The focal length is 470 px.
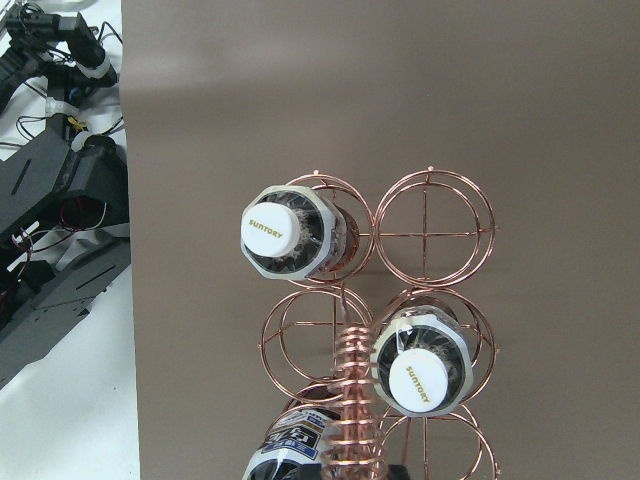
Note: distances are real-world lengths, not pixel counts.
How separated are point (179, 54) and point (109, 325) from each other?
0.374 meters

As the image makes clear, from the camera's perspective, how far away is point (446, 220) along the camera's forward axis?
1.655 feet

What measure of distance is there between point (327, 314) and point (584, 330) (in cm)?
27.2

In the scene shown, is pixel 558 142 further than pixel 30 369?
No

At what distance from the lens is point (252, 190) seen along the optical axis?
527mm

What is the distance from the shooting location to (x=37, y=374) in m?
0.661

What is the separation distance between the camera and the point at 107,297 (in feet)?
2.122

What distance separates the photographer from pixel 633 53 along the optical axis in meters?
0.482

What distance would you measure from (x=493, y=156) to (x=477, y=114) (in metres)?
0.048

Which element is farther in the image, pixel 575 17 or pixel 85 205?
pixel 85 205

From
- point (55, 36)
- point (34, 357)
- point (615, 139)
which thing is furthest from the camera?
point (34, 357)

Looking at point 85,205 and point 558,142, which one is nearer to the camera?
point 558,142

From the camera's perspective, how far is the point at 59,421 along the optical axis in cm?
65.5

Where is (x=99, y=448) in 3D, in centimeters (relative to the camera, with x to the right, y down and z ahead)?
(-30.7, 28.6, 64.4)

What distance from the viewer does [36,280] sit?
621 mm

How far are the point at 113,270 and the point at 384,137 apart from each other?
1.229 ft

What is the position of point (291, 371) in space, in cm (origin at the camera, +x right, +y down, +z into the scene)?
(-3.3, 14.5, 52.3)

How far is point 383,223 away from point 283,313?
5.91 inches

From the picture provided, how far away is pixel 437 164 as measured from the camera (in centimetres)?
50.5

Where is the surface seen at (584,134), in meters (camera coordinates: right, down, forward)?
(0.277, -0.114, 0.488)

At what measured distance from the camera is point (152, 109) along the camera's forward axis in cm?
53.8

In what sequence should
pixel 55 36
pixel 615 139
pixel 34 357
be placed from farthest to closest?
pixel 34 357
pixel 55 36
pixel 615 139

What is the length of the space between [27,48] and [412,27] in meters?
0.458
